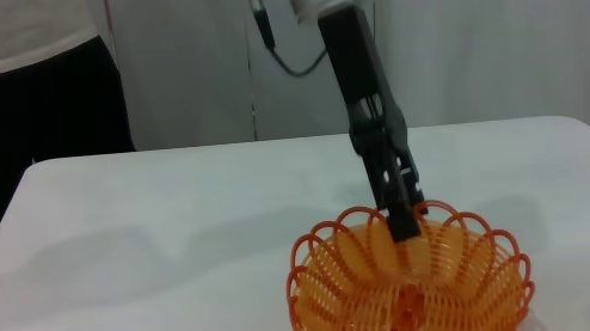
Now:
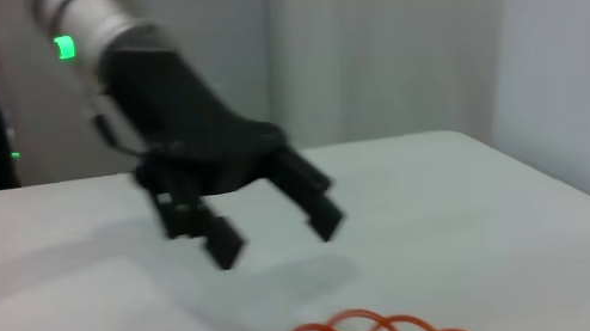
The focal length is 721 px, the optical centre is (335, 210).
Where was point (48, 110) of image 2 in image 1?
[157, 75]
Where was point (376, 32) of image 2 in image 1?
[490, 9]
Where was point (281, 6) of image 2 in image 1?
out of view
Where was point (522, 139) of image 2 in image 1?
out of view
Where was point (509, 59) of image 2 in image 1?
out of view
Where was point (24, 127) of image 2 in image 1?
[134, 90]
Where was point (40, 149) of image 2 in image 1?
[147, 113]
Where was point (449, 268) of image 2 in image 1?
[555, 270]
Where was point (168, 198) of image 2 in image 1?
moved
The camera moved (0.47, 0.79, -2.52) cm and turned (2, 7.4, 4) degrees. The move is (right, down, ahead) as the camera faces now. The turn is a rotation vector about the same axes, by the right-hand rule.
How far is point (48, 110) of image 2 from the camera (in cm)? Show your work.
In image 1: (157, 75)
Lens distortion: small
Without the rotation = (157, 75) rotated by (-2, -7.4, -4) degrees = (47, 112)
Shift in y = 112 - 110 = 2 px, too small to triangulate
Depth by eye ≈ 165.7 cm
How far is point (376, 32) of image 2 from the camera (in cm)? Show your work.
In image 1: (490, 9)
Lens distortion: small
Without the rotation = (490, 9) rotated by (-2, -7.4, -4) degrees = (381, 32)
Shift in x = 381 - 376 = 5 px, too small to triangulate
Depth by eye ≈ 125.8 cm
